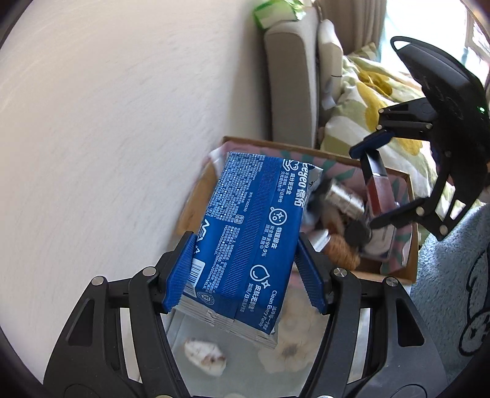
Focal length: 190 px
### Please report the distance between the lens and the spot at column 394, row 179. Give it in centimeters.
Roughly 22.4 cm from the viewpoint.

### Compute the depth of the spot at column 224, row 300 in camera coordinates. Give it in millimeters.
97 mm.

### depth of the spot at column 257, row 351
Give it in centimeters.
Depth: 23.5 cm.

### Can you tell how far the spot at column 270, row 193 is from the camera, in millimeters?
Depth: 118 mm.

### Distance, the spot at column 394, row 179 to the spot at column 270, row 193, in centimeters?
Somewhere around 24.3 cm.

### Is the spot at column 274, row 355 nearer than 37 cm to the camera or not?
yes

